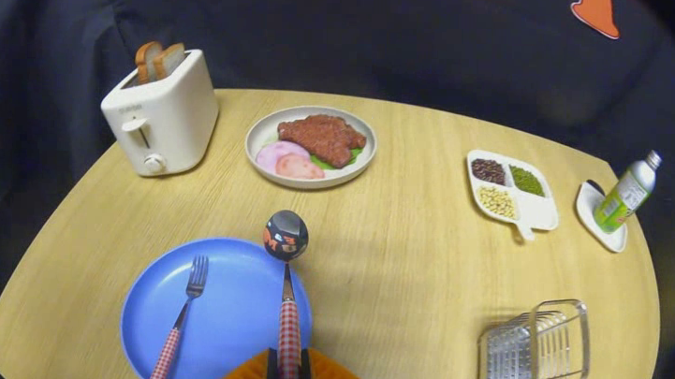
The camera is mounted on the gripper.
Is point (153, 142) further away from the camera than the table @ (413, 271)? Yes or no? yes
